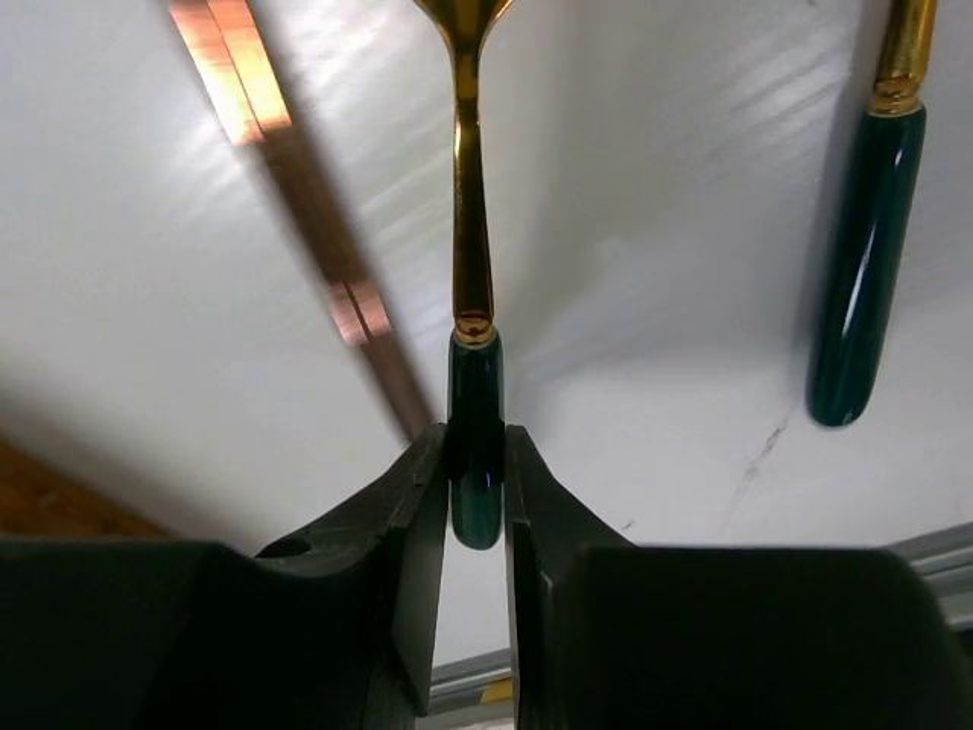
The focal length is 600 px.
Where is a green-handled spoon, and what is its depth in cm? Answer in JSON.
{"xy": [884, 168], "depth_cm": 11.4}
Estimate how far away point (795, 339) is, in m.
0.153
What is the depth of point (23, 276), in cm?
15.5
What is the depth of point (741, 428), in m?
0.176
